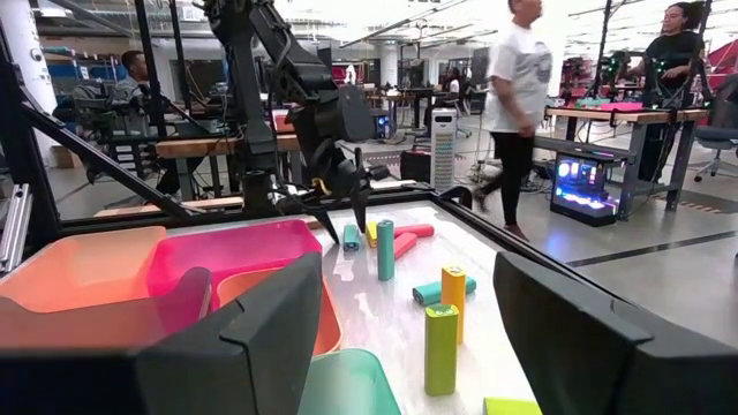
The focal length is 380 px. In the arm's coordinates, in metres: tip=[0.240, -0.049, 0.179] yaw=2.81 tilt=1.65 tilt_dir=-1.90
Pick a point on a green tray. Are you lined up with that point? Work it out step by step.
Green tray: at (347, 390)
Spot straight below the gripper: below the image
Offset right in the image ≈ -0.027 m
Offset up in the image ≈ 0.112 m
Image right, in the arm's axes = (cos(yaw), sin(yaw)) = (cos(2.81), sin(2.81)) = (-0.946, 0.326)
Image up, in the arm's axes = (-sin(yaw), cos(yaw)) = (-0.326, -0.946)
Move = offset right × image right + offset up × image up = -0.027 × (-0.946, 0.326) + 0.112 × (-0.326, -0.946) = (-0.011, -0.115) m
Goal = tip + move = (0.240, -0.049) + (-0.011, -0.115) = (0.229, -0.164) m
Length of the move = √((-0.011)² + (-0.115)²) = 0.116 m
Lined up (within 0.02 m)? 0.116 ≥ 0.02, so no
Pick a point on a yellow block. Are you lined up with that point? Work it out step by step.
Yellow block: at (452, 272)
Spot straight below the gripper: below the image
Offset right in the image ≈ 0.067 m
Offset up in the image ≈ 0.226 m
Image right, in the arm's axes = (cos(yaw), sin(yaw)) = (cos(2.81), sin(2.81)) = (-0.946, 0.326)
Image up, in the arm's axes = (-sin(yaw), cos(yaw)) = (-0.326, -0.946)
Move = offset right × image right + offset up × image up = 0.067 × (-0.946, 0.326) + 0.226 × (-0.326, -0.946) = (-0.137, -0.192) m
Goal = tip + move = (0.240, -0.049) + (-0.137, -0.192) = (0.103, -0.241) m
Length of the move = √((-0.137)² + (-0.192)²) = 0.236 m
Lined up (within 0.02 m)? 0.236 ≥ 0.02, so no
